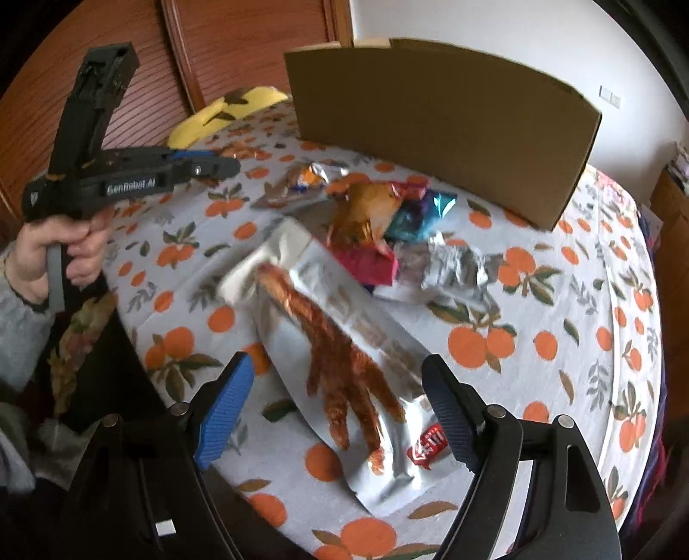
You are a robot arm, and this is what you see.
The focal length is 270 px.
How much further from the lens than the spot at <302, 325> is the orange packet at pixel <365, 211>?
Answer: 2.3 cm
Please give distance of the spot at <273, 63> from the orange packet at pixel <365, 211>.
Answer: 96.5 cm
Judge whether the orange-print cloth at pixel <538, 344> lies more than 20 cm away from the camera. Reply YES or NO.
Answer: NO
